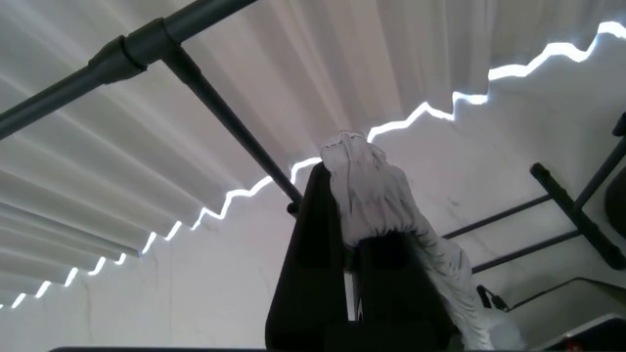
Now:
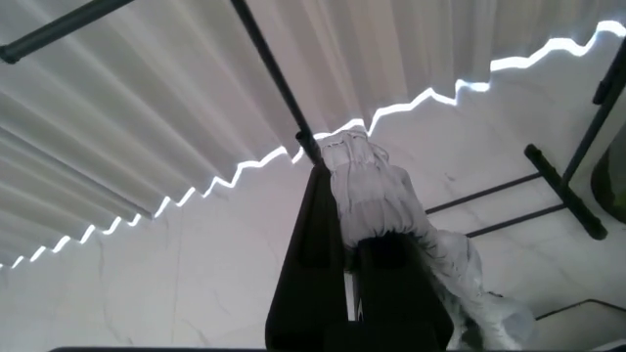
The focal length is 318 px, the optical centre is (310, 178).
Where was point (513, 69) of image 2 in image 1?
[511, 78]
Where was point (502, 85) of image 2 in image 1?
[501, 96]
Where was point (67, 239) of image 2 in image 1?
[49, 283]
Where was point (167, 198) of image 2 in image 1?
[154, 234]
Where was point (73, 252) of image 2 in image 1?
[57, 297]
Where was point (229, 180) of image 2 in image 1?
[218, 211]
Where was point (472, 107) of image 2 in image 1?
[472, 123]
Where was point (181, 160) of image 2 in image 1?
[165, 197]
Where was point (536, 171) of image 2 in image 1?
[545, 193]
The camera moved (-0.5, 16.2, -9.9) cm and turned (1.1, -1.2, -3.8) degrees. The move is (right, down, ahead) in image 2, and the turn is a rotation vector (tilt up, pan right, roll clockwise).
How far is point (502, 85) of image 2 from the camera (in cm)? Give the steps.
Same point in image 1: (501, 96)
Lens distortion: small
Without the rotation = (501, 96) rotated by (-1.1, 1.2, 3.8) degrees = (514, 115)
Shift in y = 115 - 85 = 30 px
Pixels from centre = 115 - 178 = -63 px
Depth = (focal length × move down - pixels from centre × move ahead) / shift = (318 × 16.2 - (-63) × (-9.9)) / 30 = (5151.6 - 623.7) / 30 = 4527.9 / 30 = 150.9 cm
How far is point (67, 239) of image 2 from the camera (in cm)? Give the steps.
Same point in image 1: (49, 283)
Lens distortion: small
Without the rotation = (49, 283) rotated by (-1.1, 1.2, 3.8) degrees = (52, 271)
Shift in y = 271 - 239 = 32 px
Pixels from centre = 271 - 178 = 93 px
Depth = (focal length × move down - pixels from centre × move ahead) / shift = (318 × 16.2 - 93 × (-9.9)) / 32 = (5151.6 - (-920.7)) / 32 = 6072.3 / 32 = 189.8 cm
